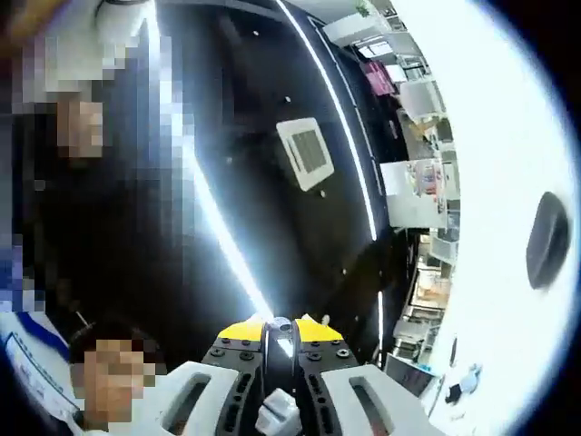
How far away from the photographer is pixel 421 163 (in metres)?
2.829

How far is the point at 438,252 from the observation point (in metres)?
1.733

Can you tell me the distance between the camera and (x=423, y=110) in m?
1.431

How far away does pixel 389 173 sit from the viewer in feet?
11.578
